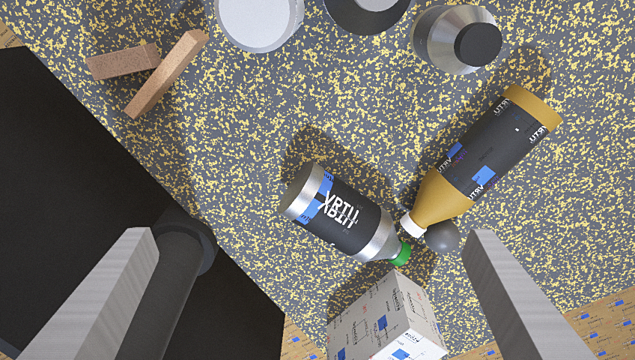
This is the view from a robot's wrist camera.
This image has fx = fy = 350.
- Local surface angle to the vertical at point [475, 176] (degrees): 77
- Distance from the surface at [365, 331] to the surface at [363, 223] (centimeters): 17
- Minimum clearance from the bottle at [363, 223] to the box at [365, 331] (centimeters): 4
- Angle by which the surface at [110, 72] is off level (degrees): 0
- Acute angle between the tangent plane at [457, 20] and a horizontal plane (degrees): 58
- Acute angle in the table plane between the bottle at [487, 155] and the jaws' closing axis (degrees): 55
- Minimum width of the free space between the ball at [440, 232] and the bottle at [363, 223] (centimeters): 2
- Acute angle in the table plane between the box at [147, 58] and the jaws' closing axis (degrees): 12
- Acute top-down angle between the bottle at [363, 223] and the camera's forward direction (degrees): 55
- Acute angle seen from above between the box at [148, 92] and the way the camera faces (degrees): 45
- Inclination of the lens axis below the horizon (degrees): 64
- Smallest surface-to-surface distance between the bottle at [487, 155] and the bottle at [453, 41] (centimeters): 6
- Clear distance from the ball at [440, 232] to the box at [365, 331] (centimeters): 6
